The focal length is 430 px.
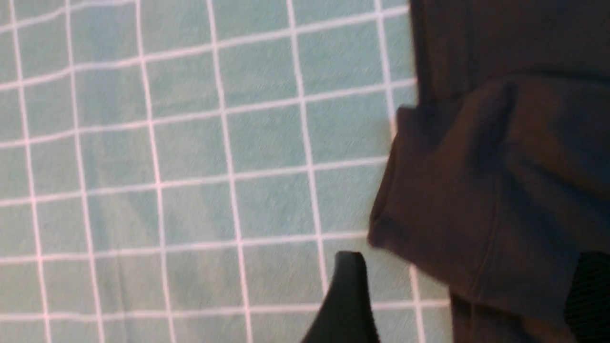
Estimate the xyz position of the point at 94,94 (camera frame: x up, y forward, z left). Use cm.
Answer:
(5.0, 26.2, 12.8)

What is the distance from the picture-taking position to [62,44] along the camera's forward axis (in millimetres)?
267

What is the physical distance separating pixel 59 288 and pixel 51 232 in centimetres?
3.6

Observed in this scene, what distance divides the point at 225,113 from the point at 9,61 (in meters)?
0.156

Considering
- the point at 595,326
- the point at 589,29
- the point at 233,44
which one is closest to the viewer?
the point at 595,326

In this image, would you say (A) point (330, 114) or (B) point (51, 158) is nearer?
(A) point (330, 114)

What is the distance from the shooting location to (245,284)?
24.3 cm

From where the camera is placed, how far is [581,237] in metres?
0.196

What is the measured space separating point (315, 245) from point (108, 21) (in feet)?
0.595

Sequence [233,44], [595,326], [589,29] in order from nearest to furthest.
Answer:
[595,326] < [589,29] < [233,44]

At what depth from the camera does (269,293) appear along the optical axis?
0.786ft

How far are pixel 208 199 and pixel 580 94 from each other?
0.194m

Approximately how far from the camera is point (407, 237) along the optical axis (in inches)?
8.58

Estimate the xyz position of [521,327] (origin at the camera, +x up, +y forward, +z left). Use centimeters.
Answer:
(-7.1, 20.6, -10.2)

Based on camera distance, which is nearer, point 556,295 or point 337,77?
point 556,295

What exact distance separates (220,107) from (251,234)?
7.3cm

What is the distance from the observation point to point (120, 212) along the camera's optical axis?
0.261 metres

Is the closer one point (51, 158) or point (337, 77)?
point (337, 77)

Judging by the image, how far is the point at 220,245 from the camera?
0.806ft

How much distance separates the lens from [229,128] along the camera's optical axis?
0.795 ft

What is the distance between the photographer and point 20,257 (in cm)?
28.0

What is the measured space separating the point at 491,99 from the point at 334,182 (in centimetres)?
8.7

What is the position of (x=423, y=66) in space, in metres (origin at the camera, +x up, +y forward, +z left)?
(0.055, 0.216, -0.058)
